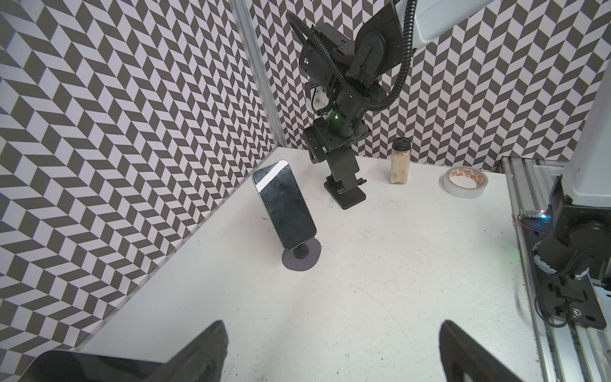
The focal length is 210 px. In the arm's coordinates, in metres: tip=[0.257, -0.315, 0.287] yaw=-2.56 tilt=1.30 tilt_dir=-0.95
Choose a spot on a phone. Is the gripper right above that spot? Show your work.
Phone: at (274, 180)
Going straight down, the gripper lands: below the image
Error right in the image ≈ -0.112 m
Error up in the image ≈ 0.283 m
Image right, in the arm's axes = (cos(yaw), sin(yaw)) = (cos(-2.56), sin(-2.56)) = (-0.836, -0.549)
Image up, in the arm's axes = (-sin(yaw), cos(yaw)) = (0.549, -0.836)
Move = error right × image right + error up × image up = -0.112 × (-0.836, -0.549) + 0.283 × (0.549, -0.836) = (0.249, -0.175) m
Target = tip + move = (0.257, -0.315) + (0.249, -0.175) = (0.506, -0.490) m
Length of the move = √(0.249² + (-0.175)²) = 0.304 m
Lined up (within 0.02 m)? 0.304 ≥ 0.02, so no
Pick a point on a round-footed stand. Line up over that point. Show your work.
Round-footed stand: at (300, 259)
Going straight down, the gripper lands: below the image
Error right in the image ≈ -0.099 m
Error up in the image ≈ 0.229 m
Image right, in the arm's axes = (cos(yaw), sin(yaw)) = (cos(-2.56), sin(-2.56)) = (-0.836, -0.549)
Image up, in the arm's axes = (-sin(yaw), cos(yaw)) = (0.549, -0.836)
Move = error right × image right + error up × image up = -0.099 × (-0.836, -0.549) + 0.229 × (0.549, -0.836) = (0.208, -0.137) m
Target = tip + move = (0.257, -0.315) + (0.208, -0.137) = (0.465, -0.452) m
Length of the move = √(0.208² + (-0.137)²) = 0.249 m
Lined up before moving (within 0.02 m)? 0.249 ≥ 0.02, so no
